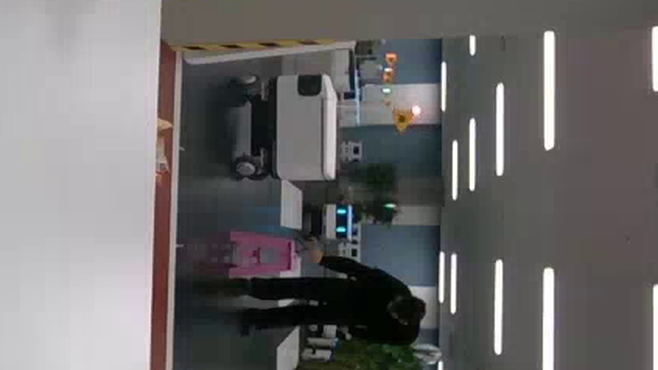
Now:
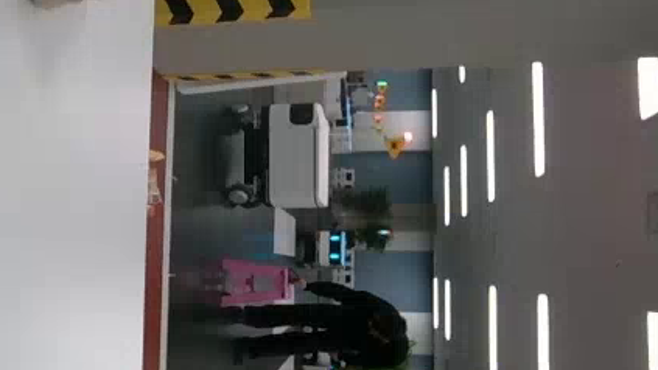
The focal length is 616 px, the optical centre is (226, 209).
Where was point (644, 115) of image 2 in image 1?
[657, 87]
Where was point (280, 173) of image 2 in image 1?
[288, 145]
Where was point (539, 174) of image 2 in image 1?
[548, 147]
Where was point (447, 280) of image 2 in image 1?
[453, 254]
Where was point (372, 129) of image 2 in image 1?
[381, 102]
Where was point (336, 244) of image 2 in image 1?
[343, 218]
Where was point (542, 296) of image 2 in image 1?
[548, 270]
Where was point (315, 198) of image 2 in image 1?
[322, 170]
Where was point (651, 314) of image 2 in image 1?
[657, 287]
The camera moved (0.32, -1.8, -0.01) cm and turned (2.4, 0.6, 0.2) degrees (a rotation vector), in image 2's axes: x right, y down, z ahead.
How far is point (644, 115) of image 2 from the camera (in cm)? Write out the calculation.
Same point in image 1: (657, 87)
Lens distortion: too large to triangulate
Estimated depth ≈ 368.0 cm
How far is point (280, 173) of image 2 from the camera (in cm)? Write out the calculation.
Same point in image 1: (288, 145)
Lens distortion: small
Without the rotation = (288, 145) rotated by (-2.4, -0.6, -0.2) degrees = (281, 171)
Shift in y = 171 - 173 = -2 px, too small to triangulate
Estimated depth ≈ 433.2 cm
